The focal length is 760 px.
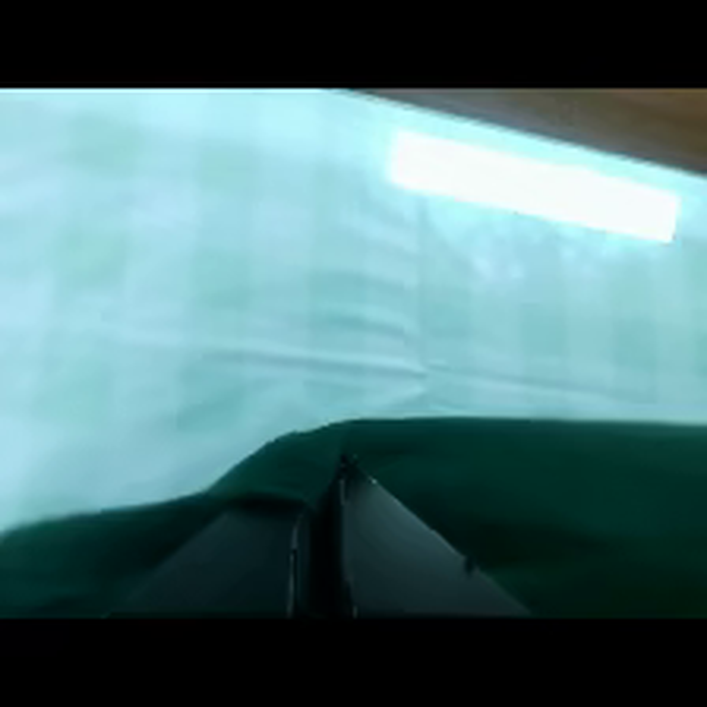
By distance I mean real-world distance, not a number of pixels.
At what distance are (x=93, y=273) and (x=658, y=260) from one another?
0.41 metres

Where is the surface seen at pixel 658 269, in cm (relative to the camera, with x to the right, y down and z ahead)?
(25.1, -7.3, 57.8)

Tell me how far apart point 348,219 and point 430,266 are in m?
0.07

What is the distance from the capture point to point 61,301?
437mm

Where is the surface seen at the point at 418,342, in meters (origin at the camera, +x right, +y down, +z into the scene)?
(0.058, -0.015, 0.499)

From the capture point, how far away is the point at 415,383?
0.49m

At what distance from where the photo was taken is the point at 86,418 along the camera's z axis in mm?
422

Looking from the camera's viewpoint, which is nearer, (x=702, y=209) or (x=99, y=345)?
(x=99, y=345)

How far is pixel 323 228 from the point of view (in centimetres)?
50.3

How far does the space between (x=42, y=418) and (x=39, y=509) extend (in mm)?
50

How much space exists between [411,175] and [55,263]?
9.85 inches

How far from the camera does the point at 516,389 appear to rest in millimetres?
510

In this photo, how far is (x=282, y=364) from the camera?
1.536ft

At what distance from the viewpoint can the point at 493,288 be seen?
0.53m

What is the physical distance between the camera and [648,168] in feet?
1.99

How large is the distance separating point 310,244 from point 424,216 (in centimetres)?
8.9

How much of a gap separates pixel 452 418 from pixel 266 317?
0.14m

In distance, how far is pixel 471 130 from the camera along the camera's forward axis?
56.6cm

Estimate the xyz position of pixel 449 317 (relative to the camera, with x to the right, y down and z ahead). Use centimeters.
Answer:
(8.1, -3.3, 50.9)
